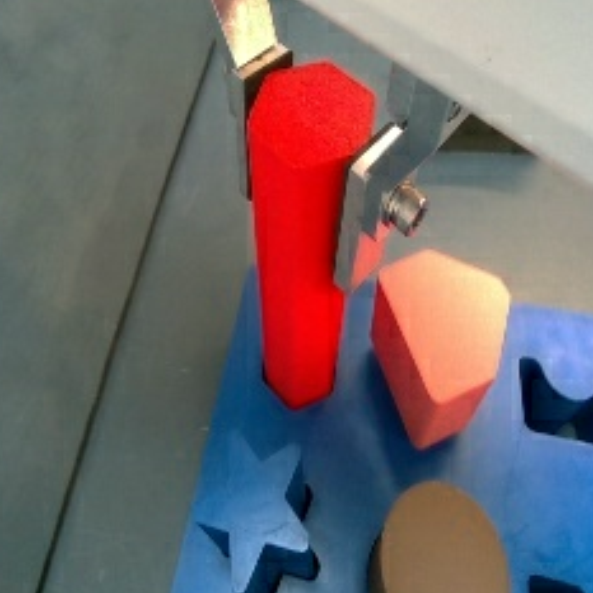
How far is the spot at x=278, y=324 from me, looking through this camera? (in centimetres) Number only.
16.8
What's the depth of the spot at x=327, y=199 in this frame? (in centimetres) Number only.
12.4
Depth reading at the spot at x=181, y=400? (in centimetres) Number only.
26.7
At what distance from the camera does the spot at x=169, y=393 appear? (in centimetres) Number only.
26.9
